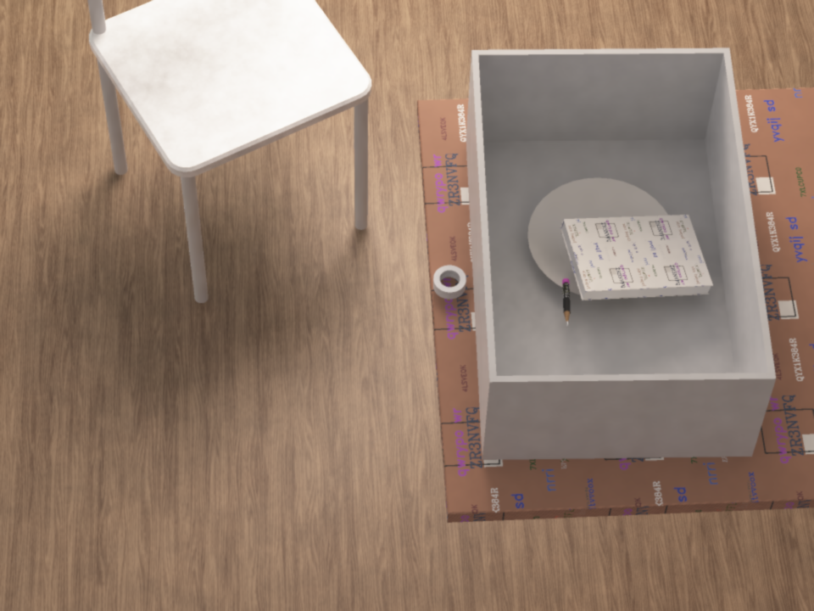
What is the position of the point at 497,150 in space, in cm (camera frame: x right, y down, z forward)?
(14.6, -25.1, 346.1)

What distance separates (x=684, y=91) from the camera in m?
3.38

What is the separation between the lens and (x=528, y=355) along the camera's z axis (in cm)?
324.6

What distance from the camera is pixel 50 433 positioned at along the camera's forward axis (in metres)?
4.24

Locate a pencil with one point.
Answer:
[566,299]

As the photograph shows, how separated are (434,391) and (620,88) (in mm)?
1111

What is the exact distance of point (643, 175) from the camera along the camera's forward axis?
3439 millimetres

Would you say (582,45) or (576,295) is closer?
(576,295)

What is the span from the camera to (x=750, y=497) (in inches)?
122.86

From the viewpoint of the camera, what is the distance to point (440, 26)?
4843mm

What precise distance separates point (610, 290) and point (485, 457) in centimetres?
32.3

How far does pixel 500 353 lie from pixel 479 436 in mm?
148

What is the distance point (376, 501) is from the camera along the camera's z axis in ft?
13.68

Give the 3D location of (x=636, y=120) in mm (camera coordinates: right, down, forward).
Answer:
(369, -297, 3436)

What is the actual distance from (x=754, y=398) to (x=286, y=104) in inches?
55.88

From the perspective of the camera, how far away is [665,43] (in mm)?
4827

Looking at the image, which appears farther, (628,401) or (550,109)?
(550,109)

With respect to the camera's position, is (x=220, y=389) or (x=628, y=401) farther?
(x=220, y=389)
